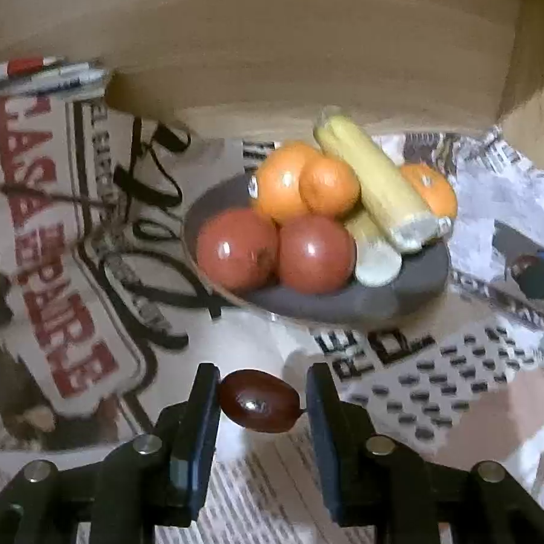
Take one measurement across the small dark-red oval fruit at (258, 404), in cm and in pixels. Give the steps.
Actual span ≈ 2.1 cm
Edges: (246, 429), (273, 374)
Span in the image = √((273 − 246)² + (429 − 374)²) = 61 px
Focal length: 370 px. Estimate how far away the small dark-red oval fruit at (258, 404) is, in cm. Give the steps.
Depth = focal length × actual span / span in the image = 370 × 2.1 / 61 = 12.7 cm
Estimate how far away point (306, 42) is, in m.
0.314
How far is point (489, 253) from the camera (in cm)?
29.0
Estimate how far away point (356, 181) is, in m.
0.219
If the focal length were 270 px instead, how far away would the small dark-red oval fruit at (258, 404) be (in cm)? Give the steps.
Depth = focal length × actual span / span in the image = 270 × 2.1 / 61 = 9.3 cm
